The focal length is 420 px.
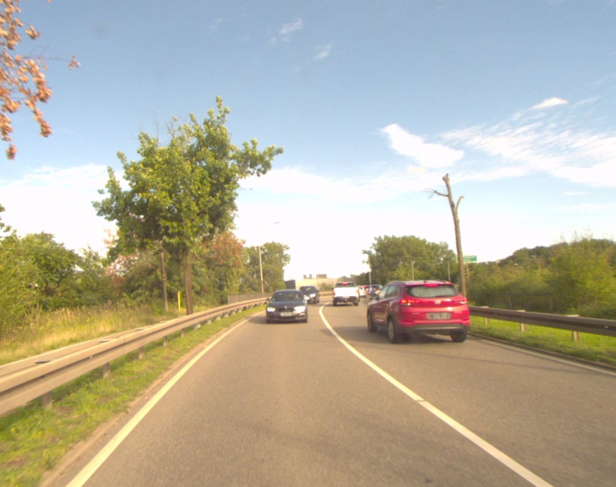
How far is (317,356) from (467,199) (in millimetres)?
10153

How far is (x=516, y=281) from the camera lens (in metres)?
19.5

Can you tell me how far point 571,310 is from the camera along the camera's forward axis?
1609 cm

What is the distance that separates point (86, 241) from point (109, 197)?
23.2 meters

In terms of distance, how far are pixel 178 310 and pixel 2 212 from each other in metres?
13.1

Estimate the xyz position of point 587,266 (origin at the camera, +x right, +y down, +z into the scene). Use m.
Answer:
(8.98, 0.87, 15.61)

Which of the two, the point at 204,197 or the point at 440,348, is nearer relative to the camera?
the point at 440,348

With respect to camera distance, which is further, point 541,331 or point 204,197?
point 204,197

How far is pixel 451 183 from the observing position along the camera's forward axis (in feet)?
56.4

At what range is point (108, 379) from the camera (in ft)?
23.2

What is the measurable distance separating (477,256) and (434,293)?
558 inches

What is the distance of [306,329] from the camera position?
15.8m

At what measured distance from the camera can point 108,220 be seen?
14769 mm

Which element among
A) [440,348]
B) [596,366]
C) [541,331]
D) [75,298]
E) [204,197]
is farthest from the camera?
[75,298]

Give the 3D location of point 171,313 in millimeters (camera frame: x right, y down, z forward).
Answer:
(-7712, 3826, 22292)

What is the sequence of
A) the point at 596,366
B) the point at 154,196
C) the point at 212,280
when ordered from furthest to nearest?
the point at 212,280, the point at 154,196, the point at 596,366

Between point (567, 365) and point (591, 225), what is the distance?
8.59 meters

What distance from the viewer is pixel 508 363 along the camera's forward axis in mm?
9255

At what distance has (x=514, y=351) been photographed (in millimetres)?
10620

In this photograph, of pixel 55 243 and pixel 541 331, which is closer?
pixel 541 331

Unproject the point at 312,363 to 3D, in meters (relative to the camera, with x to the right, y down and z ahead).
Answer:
(0.03, 2.62, 9.10)

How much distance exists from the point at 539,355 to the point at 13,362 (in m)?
12.4

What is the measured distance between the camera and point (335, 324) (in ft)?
58.2
